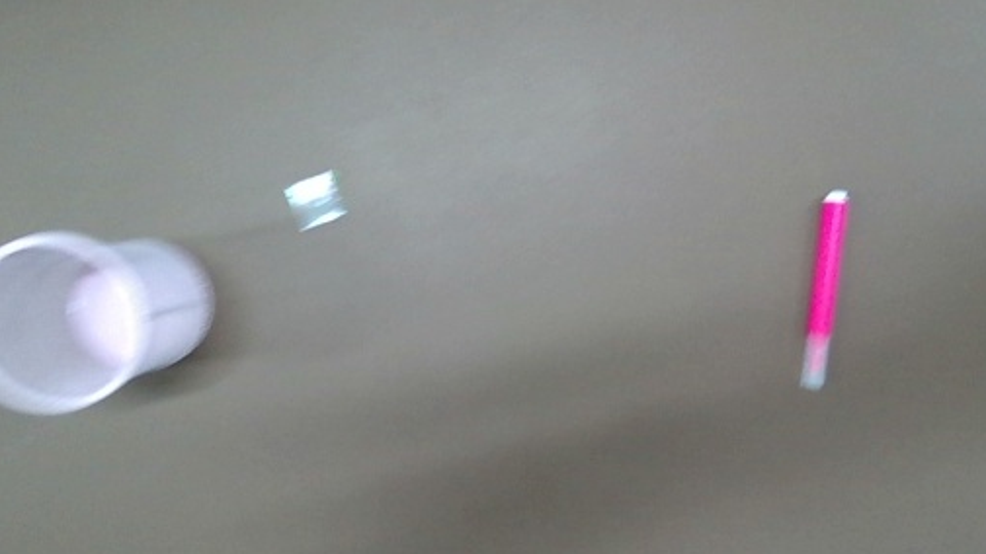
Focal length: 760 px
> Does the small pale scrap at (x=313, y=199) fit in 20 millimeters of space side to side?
No.
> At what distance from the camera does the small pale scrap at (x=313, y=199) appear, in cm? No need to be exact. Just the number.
48
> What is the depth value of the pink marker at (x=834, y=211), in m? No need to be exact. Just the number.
0.50
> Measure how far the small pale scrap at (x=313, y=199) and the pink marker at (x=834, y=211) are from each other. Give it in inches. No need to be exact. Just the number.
13
